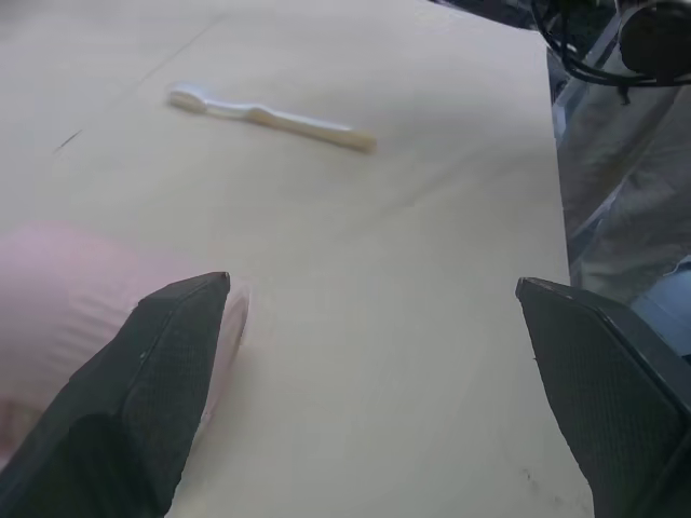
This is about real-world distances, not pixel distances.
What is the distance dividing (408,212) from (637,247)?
83.8 centimetres

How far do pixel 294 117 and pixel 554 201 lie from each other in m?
0.232

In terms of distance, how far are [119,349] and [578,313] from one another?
7.8 cm

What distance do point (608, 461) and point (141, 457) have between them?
0.072 m

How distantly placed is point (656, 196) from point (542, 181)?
27.48 inches

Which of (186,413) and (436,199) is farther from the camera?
(436,199)

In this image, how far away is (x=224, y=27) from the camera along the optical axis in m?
0.458

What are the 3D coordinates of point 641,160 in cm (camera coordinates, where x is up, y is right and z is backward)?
(21.2, 62.5, -88.7)

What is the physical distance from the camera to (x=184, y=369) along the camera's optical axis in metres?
0.074

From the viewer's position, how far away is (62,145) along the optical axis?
0.319 meters

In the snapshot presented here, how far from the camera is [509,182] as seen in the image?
0.360m

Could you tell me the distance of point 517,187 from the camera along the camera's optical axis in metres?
0.359

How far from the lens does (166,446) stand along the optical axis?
0.067 metres

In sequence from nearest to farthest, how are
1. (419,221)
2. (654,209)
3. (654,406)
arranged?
(654,406), (419,221), (654,209)

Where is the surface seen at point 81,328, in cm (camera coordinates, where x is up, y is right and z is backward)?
(-2.4, -9.1, -14.5)

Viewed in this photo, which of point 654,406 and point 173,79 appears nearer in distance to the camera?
point 654,406

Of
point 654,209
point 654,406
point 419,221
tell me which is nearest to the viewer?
point 654,406

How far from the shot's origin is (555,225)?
13.30 inches

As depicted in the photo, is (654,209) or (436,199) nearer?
(436,199)

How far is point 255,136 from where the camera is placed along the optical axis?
34.9 centimetres

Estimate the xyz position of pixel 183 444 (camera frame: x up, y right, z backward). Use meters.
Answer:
(-0.032, -0.028, -0.073)

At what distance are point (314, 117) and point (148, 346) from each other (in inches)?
13.30

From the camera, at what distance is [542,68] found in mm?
505
